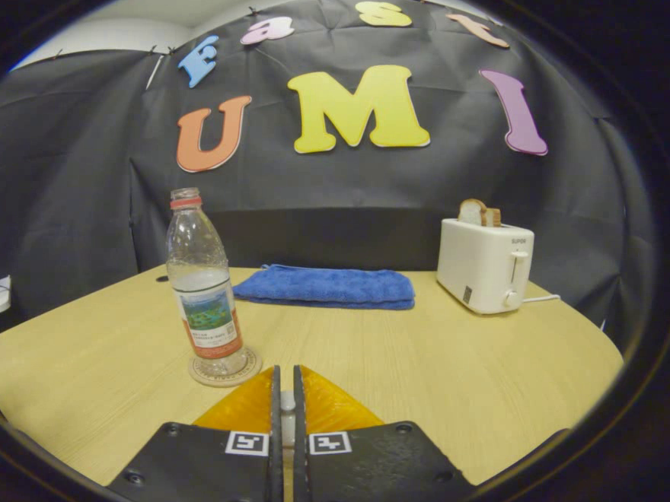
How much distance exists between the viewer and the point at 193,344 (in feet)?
0.61

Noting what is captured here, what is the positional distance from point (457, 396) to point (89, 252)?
1077 millimetres

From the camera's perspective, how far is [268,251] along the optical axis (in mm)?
675

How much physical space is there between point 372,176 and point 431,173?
0.15 meters

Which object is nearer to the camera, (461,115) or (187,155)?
(461,115)

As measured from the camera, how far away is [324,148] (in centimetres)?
59.7

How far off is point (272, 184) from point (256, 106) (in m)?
0.33

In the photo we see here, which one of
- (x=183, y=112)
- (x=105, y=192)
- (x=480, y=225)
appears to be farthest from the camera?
(x=183, y=112)

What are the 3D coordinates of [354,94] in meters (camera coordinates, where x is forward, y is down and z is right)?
(0.544, -0.490, 0.080)

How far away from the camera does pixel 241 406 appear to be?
0.270ft

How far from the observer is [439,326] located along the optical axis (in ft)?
1.09

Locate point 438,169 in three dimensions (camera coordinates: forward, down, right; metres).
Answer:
(0.529, -0.223, 0.261)

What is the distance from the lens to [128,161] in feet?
2.23

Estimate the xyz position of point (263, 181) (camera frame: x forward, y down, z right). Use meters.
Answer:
(0.642, -0.227, -0.195)

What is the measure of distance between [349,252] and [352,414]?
21.73 inches

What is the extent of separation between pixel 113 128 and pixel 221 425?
1178mm

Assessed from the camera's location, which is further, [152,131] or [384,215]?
[152,131]

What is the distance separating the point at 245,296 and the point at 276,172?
40.5 centimetres

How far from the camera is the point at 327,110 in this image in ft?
1.88

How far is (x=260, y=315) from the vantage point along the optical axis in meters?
0.37

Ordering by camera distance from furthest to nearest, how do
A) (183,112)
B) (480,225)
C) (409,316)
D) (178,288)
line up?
(183,112) → (480,225) → (409,316) → (178,288)

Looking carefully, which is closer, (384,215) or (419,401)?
(419,401)

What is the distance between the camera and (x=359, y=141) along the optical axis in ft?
1.87
